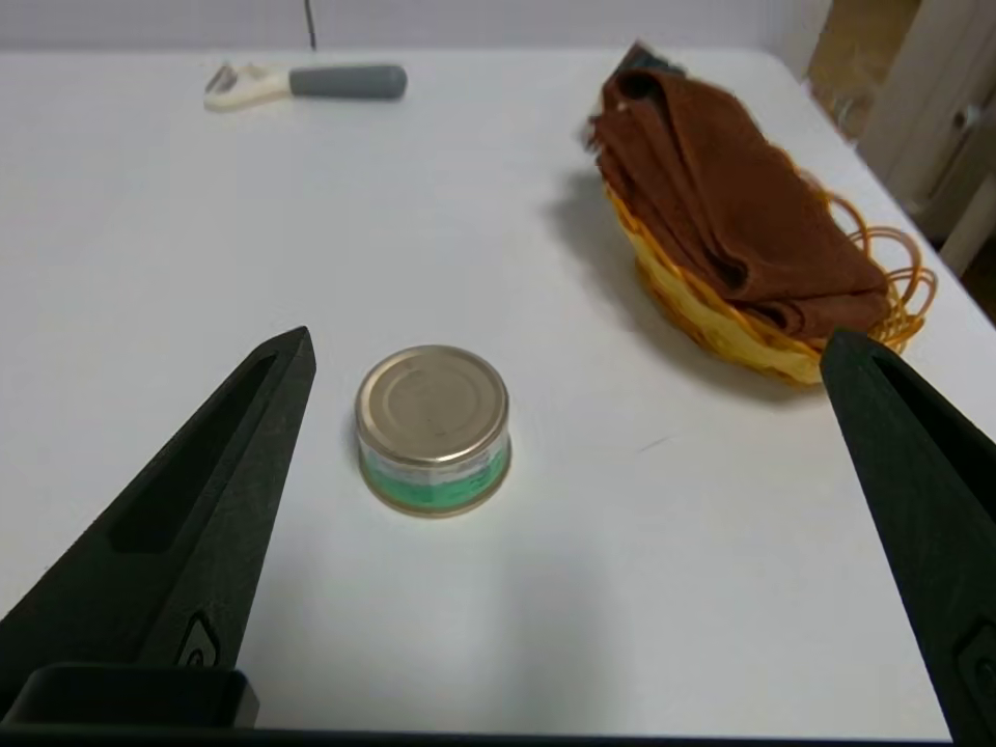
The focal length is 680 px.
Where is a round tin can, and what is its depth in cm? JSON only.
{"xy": [431, 403], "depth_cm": 26.4}
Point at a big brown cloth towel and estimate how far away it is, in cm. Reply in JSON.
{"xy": [707, 183], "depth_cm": 30.5}
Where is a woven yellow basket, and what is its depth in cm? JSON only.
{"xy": [725, 330], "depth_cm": 29.6}
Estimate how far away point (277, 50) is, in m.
0.536
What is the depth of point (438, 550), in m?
0.264
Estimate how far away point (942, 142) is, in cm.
124.4
